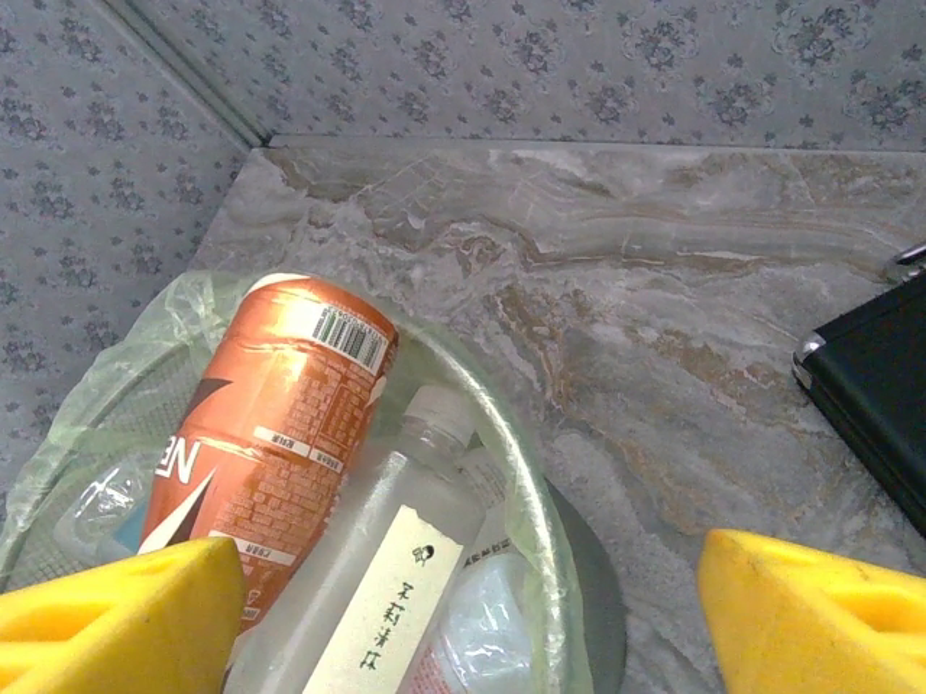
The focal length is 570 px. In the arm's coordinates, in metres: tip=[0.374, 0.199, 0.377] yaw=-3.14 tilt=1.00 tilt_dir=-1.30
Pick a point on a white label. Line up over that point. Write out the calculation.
White label: pixel (371, 649)
Going straight down, the gripper lands at: (575, 597)
Offset right in the picture ≈ -0.072 m
Offset up in the picture ≈ -0.012 m
Picture right, in the arm's axes = (cos(yaw), sin(yaw)) = (cos(-3.14), sin(-3.14)) = (-1.000, -0.002)
Picture up, in the arm's axes = (-sin(yaw), cos(yaw)) = (0.002, -1.000)
Move = offset right * picture right + offset up * picture up = -0.072 * (-1.000, -0.002) + (-0.012) * (0.002, -1.000) = (0.072, 0.012) m
Goal = tip + move = (0.374, 0.199) + (0.072, 0.012) = (0.446, 0.211) m
Distance to move = sqrt(0.072^2 + 0.012^2) = 0.073 m
Lined up already (within 0.02 m)? 0.073 >= 0.02, so no
